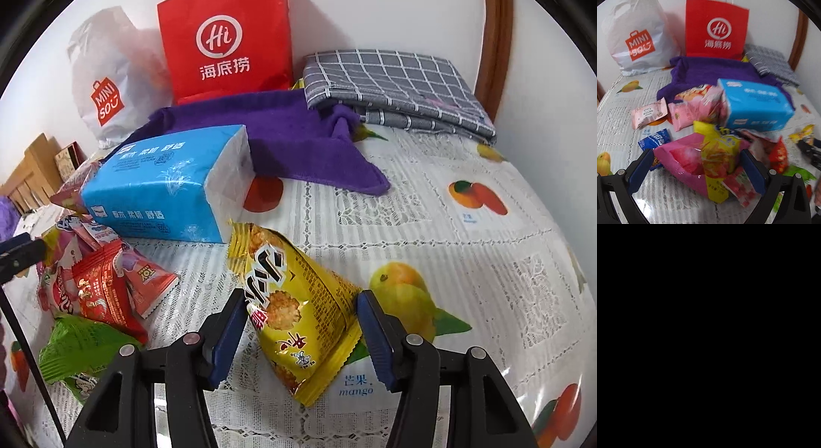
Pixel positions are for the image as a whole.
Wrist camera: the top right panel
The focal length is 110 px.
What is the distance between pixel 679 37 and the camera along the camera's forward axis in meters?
0.359

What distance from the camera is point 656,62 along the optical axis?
0.982ft

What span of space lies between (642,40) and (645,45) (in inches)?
0.75

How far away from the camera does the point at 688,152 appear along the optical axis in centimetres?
10.4

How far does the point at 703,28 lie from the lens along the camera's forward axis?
27.5 cm

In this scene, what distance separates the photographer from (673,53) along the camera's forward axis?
0.316 meters

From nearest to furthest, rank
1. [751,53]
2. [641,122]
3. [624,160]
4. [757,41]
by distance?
[624,160] → [641,122] → [751,53] → [757,41]

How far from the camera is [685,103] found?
162mm

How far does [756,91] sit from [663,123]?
17.5 centimetres

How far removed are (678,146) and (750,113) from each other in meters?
0.108

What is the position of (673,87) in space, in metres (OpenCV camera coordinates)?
(-0.069, -0.048, 0.195)

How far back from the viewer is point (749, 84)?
190 millimetres

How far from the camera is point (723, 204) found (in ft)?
0.312

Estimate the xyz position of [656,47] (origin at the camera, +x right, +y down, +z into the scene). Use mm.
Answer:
(-154, -206, 257)

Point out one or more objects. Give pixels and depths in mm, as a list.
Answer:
- pink-and-yellow crisp bag (698, 160): 101 mm

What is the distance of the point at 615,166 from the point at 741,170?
0.184 meters

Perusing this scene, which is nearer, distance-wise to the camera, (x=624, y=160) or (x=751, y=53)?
(x=624, y=160)

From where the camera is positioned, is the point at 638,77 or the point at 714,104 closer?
the point at 714,104
